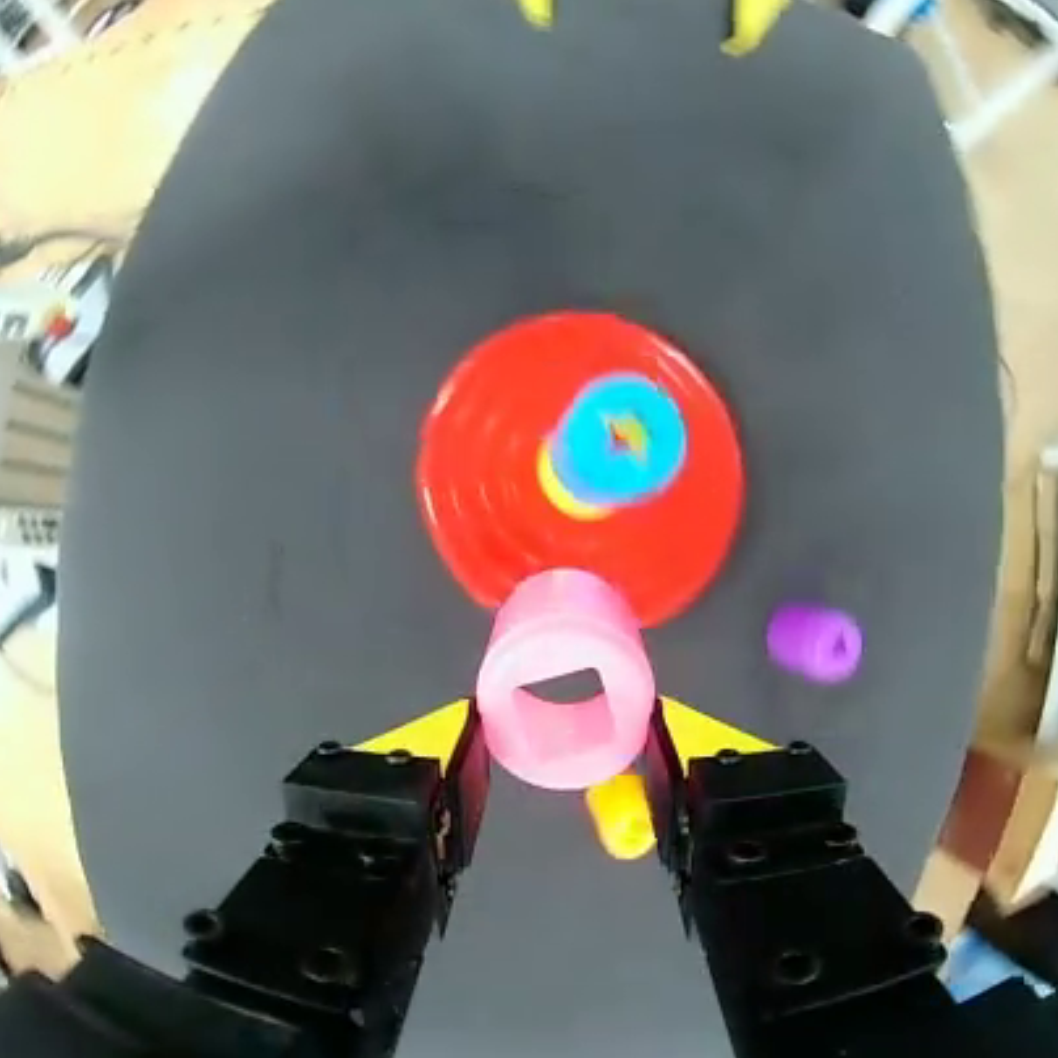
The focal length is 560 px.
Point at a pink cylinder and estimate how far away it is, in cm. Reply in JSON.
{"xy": [566, 621], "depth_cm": 10.8}
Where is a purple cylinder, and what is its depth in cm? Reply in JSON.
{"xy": [815, 642], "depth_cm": 26.4}
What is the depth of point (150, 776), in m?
0.26
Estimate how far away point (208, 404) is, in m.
0.28
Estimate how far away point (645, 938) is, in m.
0.29
